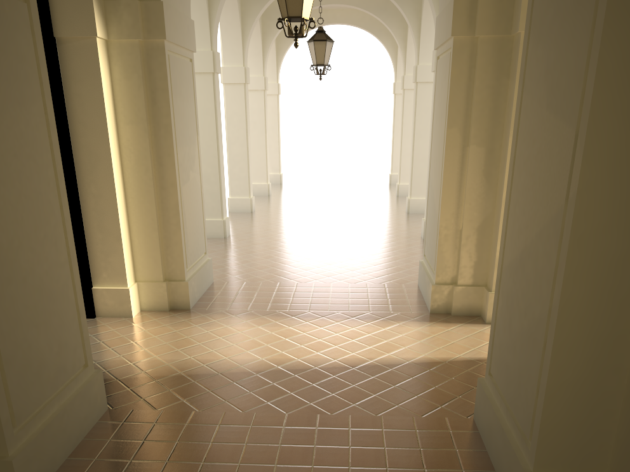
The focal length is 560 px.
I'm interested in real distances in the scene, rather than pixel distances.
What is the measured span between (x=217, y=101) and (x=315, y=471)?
33.2 ft

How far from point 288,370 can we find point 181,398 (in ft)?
4.04

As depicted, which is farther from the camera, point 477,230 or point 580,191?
point 477,230

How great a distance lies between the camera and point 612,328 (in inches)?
129

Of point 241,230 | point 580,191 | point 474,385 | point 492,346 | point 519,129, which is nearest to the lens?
point 580,191

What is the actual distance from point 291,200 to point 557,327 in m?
16.5

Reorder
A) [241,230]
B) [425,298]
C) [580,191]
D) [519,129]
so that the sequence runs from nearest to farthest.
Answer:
[580,191]
[519,129]
[425,298]
[241,230]

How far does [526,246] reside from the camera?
3.94 m

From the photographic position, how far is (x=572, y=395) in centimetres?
338

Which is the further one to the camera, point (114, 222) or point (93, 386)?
point (114, 222)

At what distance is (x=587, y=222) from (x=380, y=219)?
493 inches

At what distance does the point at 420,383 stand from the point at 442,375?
345mm

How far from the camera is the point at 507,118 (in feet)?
23.8

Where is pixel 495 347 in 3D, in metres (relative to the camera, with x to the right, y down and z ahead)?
(1.52, 0.93, 4.59)

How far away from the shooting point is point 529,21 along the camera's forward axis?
4.22m

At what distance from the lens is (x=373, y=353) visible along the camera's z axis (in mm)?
6504

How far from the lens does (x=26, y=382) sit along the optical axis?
3976mm

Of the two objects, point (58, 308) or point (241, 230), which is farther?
point (241, 230)

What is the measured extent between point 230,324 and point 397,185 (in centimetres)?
1394

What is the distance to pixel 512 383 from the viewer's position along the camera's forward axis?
4.05 metres

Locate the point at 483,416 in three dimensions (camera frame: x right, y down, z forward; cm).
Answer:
(147, 155, 464)

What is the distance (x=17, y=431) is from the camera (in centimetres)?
385

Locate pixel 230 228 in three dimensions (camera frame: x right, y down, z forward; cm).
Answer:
(-215, -17, 1446)
